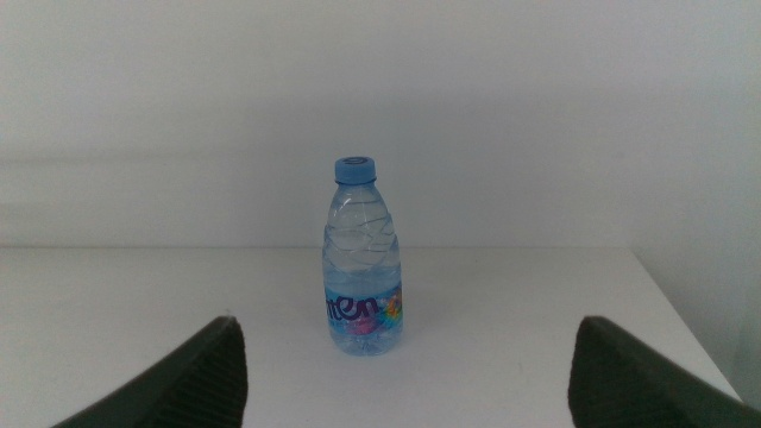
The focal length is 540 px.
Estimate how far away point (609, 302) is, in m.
0.52
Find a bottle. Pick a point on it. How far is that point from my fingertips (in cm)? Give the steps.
Where the fingertips would meet: at (406, 361), depth ≈ 11.9 cm
Bottle: at (360, 247), depth ≈ 42.3 cm
Forward = object depth - fingertip depth = 42.3 - 11.9 = 30.4 cm
Right of the fingertips ≈ -1.7 cm
Down from the fingertips ≈ -0.8 cm
Distance = √(forward² + right² + down²) = √(30.4² + (-1.7)² + (-0.8)²) = 30.5 cm
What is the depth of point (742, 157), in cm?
57.1
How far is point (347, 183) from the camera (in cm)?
41.4
